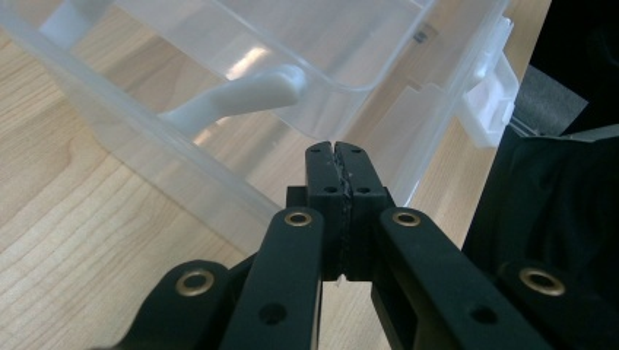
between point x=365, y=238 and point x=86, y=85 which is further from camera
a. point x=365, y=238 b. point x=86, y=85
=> b. point x=86, y=85
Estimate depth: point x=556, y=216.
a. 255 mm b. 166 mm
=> a. 255 mm
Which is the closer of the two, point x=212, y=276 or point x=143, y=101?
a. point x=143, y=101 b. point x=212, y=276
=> b. point x=212, y=276
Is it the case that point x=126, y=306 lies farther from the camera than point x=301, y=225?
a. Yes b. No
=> a. Yes
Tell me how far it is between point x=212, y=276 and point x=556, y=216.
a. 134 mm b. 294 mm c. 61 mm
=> b. 294 mm
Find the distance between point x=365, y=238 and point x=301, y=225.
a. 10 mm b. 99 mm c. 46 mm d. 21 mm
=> d. 21 mm
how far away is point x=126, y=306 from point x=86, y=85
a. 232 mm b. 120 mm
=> b. 120 mm
